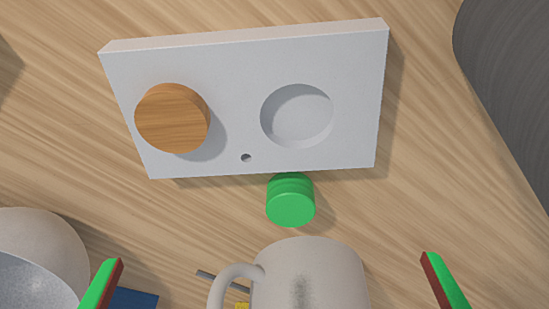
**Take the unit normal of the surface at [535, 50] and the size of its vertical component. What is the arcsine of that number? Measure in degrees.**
7

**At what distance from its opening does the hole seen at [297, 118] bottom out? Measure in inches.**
0.3

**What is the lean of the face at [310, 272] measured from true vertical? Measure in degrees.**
0

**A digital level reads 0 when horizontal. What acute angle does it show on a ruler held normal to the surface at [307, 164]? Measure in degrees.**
90

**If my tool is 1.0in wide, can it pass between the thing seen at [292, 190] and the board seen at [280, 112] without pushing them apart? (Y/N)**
N

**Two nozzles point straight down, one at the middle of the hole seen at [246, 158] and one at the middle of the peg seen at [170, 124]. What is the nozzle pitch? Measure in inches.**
1.7

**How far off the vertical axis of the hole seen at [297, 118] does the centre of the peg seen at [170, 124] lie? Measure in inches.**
2.4

